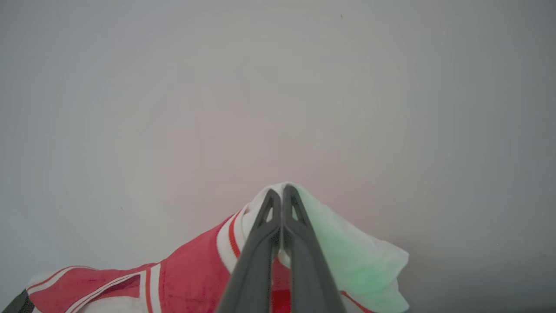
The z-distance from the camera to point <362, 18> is 220 mm.
